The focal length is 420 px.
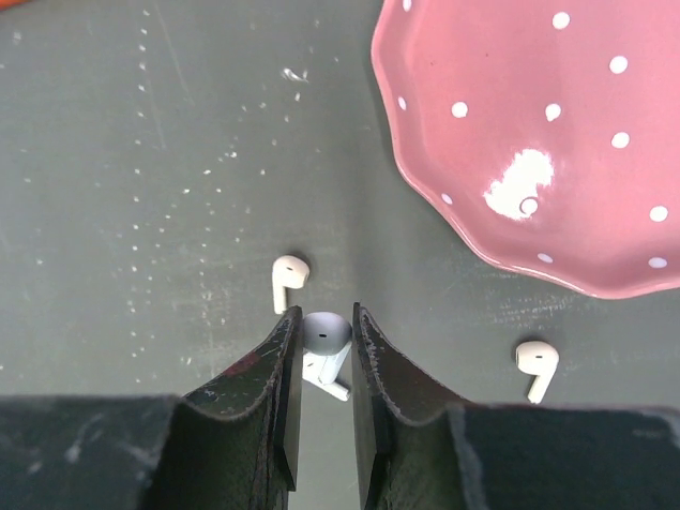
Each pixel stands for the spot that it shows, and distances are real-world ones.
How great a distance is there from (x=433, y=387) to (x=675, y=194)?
0.520 ft

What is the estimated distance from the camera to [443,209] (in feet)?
0.568

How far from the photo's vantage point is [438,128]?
0.184 meters

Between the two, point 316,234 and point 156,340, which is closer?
point 316,234

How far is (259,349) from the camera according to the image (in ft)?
0.336

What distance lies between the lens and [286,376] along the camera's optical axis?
0.090 m

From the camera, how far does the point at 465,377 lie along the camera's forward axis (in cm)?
20.6

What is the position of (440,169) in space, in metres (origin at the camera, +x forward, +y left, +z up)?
(0.184, -0.044, 0.037)

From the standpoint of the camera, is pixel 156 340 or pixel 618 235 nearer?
pixel 618 235

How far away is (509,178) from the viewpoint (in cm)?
18.2

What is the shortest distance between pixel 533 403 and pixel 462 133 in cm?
13.1

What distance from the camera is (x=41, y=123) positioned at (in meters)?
0.234

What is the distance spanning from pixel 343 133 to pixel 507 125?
2.91 inches

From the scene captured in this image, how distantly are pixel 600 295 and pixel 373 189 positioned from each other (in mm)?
107

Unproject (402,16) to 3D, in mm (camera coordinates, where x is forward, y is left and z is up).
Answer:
(175, -26, 100)

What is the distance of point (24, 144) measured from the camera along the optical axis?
0.781 feet

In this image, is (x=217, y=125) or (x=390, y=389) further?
(x=217, y=125)

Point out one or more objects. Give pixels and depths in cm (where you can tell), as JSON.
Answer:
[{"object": "white earbud", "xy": [326, 332], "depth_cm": 14.7}, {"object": "white stem", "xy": [332, 379]}]
